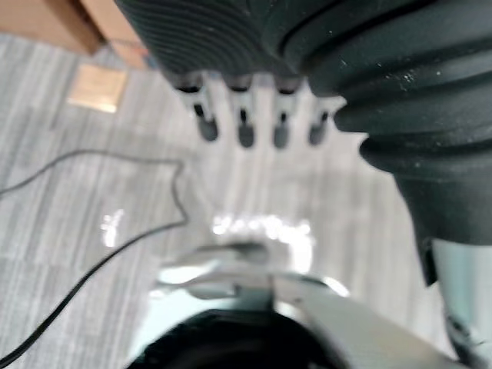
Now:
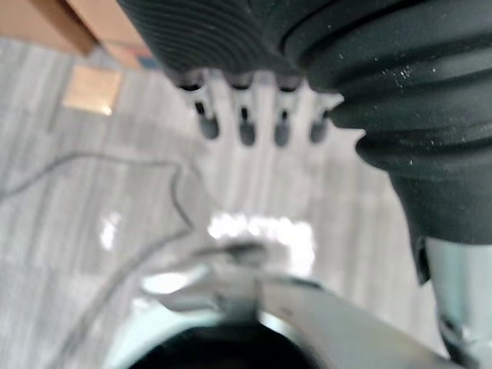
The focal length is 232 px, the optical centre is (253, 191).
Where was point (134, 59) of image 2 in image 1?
[140, 59]
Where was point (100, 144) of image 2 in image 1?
[104, 142]
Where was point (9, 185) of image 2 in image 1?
[10, 181]
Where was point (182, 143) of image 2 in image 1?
[186, 142]
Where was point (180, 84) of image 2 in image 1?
on the gripper
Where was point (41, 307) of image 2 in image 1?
[40, 304]
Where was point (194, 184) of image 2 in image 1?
[198, 183]
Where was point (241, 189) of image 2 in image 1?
[243, 188]
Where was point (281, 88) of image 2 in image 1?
on the gripper
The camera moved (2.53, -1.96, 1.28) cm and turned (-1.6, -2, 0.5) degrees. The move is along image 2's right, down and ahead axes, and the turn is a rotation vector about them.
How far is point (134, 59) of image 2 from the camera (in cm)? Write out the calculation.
In image 1: (140, 59)
Lens distortion: small
Corrected for the turn = (140, 59) rotated by (1.6, 2, -0.5) degrees = (147, 54)
Parallax in x = 147 - 134 = 13 px
Pixels from centre = 147 - 253 = -106 px
Depth = (focal length * move right - pixels from centre * move ahead) / parallax = (232 * 2.53 - (-106) * 1.28) / 13 = (586.96 - (-135.68)) / 13 = 722.64 / 13 = 55.6 cm
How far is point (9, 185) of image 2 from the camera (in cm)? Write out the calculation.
In image 1: (10, 181)
Lens distortion: small
Corrected for the turn = (10, 181) rotated by (1.6, 2, -0.5) degrees = (26, 177)
Parallax in x = 26 - 9 = 17 px
Pixels from centre = 26 - 253 = -227 px
Depth = (focal length * move right - pixels from centre * move ahead) / parallax = (232 * 2.53 - (-227) * 1.28) / 17 = (586.96 - (-290.56)) / 17 = 877.52 / 17 = 51.6 cm
